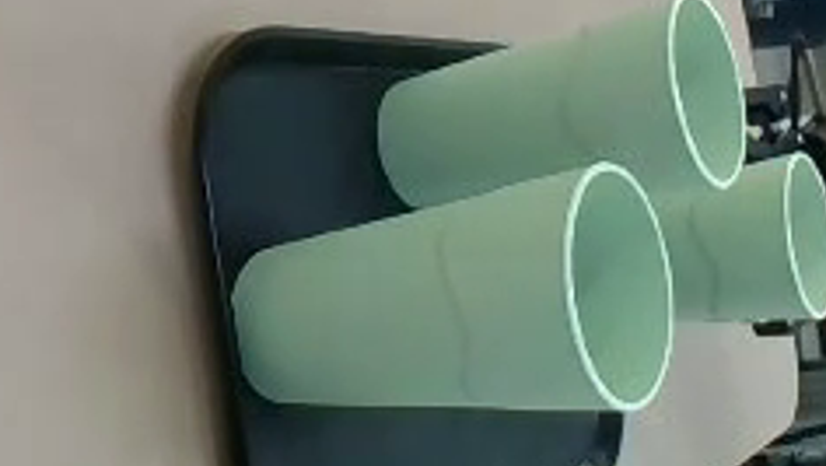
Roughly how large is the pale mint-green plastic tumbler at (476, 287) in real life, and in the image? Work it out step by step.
True size ≈ 16.9 cm
Endpoints: (236, 287), (670, 287)
Apparent size = 670 - 236 = 434 px
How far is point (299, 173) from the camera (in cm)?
55.4
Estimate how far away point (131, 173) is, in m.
0.479
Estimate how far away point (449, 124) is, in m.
0.568
